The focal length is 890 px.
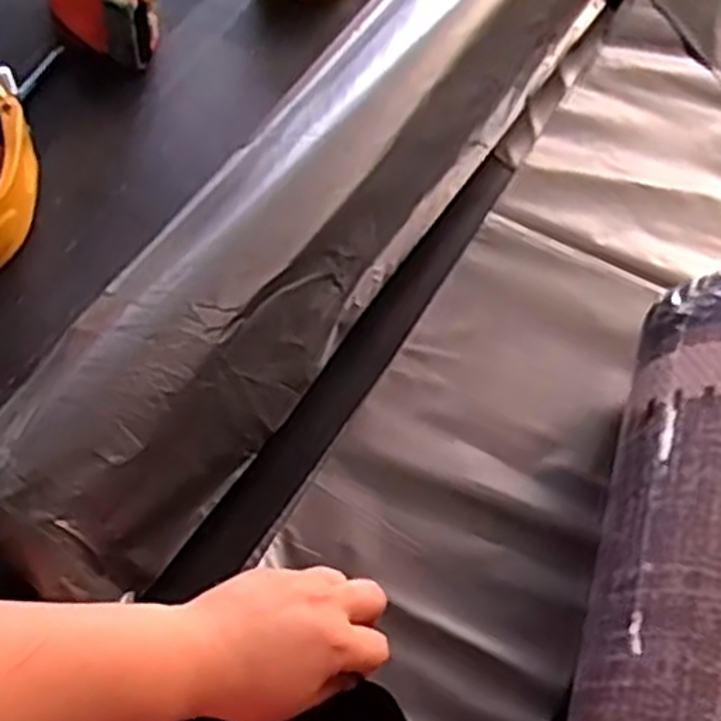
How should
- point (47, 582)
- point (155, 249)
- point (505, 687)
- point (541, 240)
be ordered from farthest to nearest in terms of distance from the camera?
point (541, 240) > point (155, 249) > point (505, 687) > point (47, 582)

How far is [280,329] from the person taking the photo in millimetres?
587

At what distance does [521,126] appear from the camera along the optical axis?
2.622ft

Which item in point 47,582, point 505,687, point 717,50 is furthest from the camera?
point 717,50

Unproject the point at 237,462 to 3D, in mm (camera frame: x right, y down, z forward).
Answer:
(-80, 66, 571)

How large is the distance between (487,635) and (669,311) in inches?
8.78

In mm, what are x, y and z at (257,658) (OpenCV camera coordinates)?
(-51, 152, 434)

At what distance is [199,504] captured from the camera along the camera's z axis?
1.800ft

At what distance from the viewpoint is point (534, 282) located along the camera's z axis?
710mm

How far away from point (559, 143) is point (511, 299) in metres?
0.169

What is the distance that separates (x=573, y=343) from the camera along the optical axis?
683 millimetres

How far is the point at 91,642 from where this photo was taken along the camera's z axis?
0.394m

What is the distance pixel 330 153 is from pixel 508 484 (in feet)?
0.822

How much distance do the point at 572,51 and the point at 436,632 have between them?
508mm

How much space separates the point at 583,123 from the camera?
815mm

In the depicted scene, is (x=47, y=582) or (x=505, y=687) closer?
(x=47, y=582)

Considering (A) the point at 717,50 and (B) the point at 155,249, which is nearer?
(B) the point at 155,249

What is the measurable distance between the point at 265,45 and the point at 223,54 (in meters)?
0.040

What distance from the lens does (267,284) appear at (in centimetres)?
57.4

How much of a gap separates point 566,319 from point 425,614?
0.250 metres

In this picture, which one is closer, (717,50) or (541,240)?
(541,240)

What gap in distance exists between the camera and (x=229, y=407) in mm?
559

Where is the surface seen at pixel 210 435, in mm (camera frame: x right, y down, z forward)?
(-93, 47, 547)
